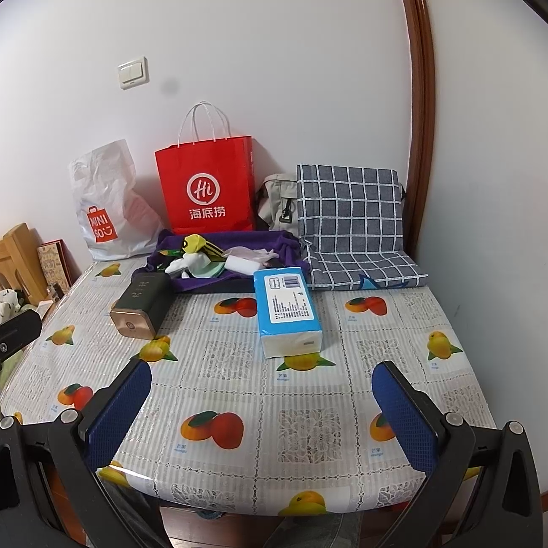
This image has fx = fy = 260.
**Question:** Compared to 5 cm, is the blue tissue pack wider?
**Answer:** yes

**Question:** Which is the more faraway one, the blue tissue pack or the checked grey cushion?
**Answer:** the checked grey cushion

